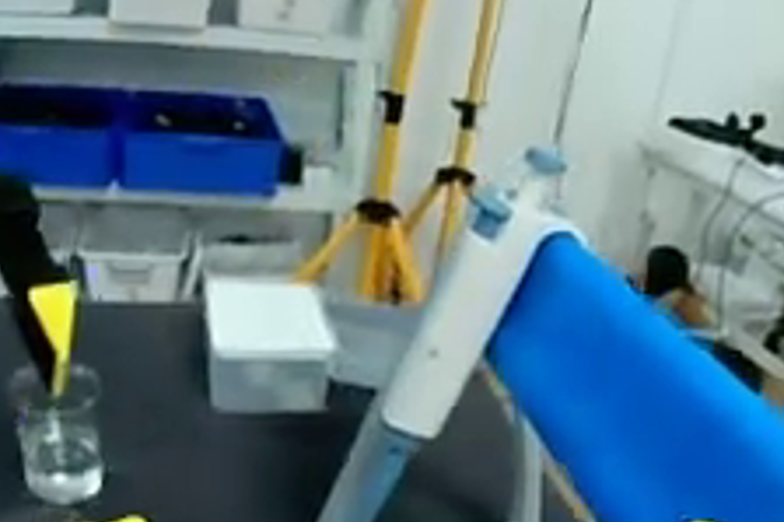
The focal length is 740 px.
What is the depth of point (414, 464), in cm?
58.8
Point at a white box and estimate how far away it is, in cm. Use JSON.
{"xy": [271, 345], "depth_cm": 60.6}
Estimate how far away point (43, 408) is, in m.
0.46
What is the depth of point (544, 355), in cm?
30.1
